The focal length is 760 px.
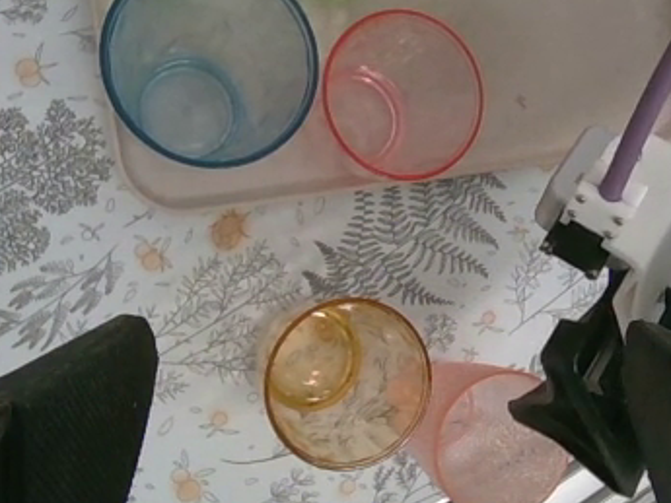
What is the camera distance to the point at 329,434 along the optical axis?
0.416 meters

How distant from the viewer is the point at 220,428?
0.441 m

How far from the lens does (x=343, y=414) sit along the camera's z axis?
17.46 inches

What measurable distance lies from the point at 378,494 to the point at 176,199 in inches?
8.48

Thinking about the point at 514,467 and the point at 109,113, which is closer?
the point at 514,467

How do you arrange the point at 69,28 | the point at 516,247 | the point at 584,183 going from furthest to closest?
the point at 516,247, the point at 69,28, the point at 584,183

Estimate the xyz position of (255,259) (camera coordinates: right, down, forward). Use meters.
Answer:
(-0.046, 0.004, 0.445)

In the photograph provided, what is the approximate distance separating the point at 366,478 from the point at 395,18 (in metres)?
0.278

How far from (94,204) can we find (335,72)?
0.156 meters

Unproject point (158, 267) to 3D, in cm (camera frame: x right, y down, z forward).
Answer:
(-9.8, 0.9, 43.0)

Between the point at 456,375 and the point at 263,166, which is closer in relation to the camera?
the point at 456,375

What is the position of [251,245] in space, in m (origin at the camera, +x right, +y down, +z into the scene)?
(-0.048, -0.003, 0.444)

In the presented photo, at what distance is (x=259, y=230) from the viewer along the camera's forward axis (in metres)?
0.445

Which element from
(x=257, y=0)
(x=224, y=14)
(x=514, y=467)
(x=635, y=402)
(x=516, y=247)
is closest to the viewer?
(x=635, y=402)

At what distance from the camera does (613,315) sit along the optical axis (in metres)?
0.288

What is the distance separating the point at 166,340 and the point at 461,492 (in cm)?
18.1

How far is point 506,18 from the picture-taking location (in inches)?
18.93

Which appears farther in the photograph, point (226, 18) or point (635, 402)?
point (226, 18)

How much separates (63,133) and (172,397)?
156mm

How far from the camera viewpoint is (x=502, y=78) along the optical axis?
481 millimetres

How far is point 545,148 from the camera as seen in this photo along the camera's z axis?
0.490 m

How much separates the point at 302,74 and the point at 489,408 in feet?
0.620

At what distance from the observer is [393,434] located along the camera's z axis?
38.0cm
